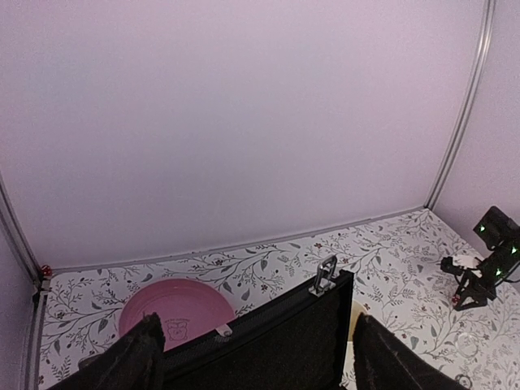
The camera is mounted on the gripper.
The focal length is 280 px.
The gripper tips — how far from the pink plate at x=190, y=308? Use a full sentence.
=> The distance from the fingertips to the pink plate is 411 mm.
